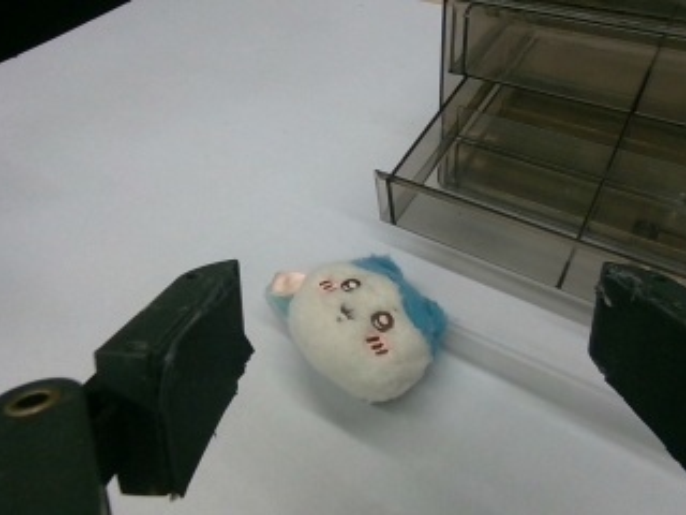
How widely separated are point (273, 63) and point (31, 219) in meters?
0.206

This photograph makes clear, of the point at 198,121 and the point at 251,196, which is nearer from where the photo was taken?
the point at 251,196

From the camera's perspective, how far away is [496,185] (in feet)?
0.774

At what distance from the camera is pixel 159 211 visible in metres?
0.279

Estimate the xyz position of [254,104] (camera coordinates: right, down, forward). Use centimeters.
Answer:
(-6.4, -11.1, 34.2)

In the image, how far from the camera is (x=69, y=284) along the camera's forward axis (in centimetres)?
25.1

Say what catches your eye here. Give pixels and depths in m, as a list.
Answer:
- plush toy (365, 329): 0.171 m

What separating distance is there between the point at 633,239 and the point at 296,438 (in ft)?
0.568

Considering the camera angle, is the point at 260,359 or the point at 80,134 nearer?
the point at 260,359

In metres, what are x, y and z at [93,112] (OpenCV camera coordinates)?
(-0.186, -0.108, 0.360)

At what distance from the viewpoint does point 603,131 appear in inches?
7.38

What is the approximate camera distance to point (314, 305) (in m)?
0.183

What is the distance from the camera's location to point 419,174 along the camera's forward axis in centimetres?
20.2

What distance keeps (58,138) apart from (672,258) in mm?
387

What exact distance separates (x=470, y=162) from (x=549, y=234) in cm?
9.2

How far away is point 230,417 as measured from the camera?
0.192 meters

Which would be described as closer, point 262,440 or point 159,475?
point 159,475

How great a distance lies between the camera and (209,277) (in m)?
0.089
